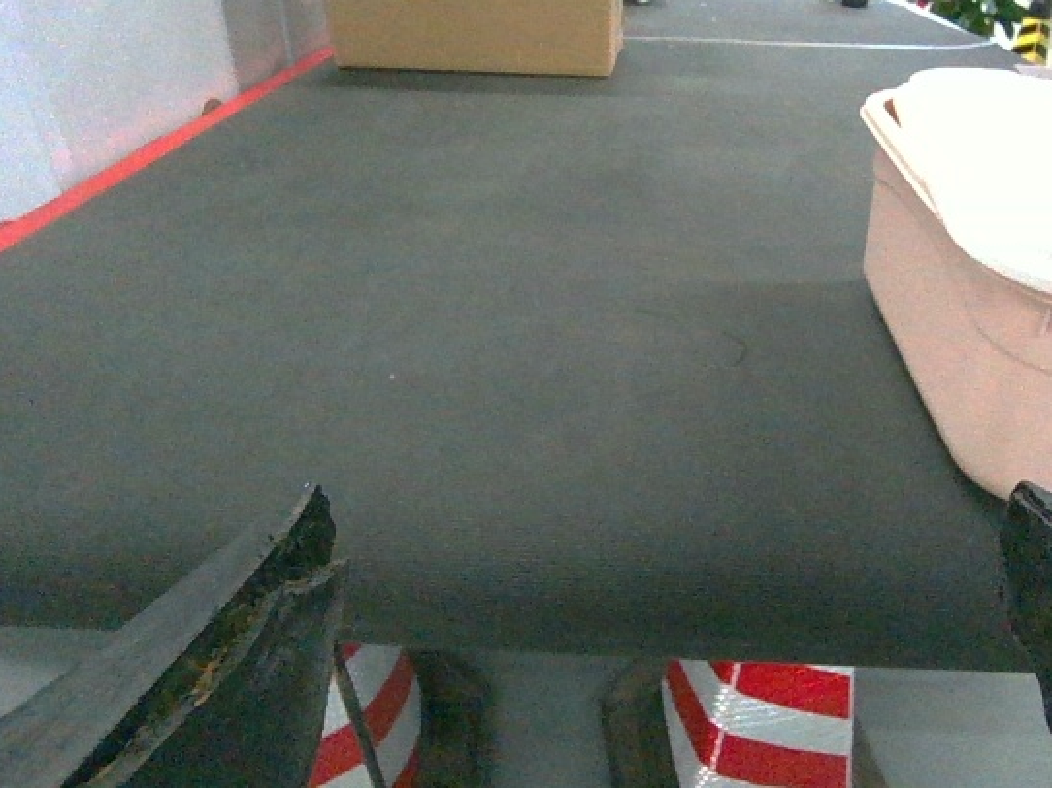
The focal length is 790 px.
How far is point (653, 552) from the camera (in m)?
0.403
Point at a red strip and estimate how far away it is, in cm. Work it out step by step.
Pixel: (808, 689)
Endpoints: (714, 668), (848, 698)
Apparent size = √((848 − 714)² + (698 − 668)²) = 137 px
Physical size ≈ 15.7 cm
Depth = focal length × physical size / apparent size = 790 × 15.7 / 137 = 90.5 cm
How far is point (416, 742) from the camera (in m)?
1.033
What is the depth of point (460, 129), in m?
1.018
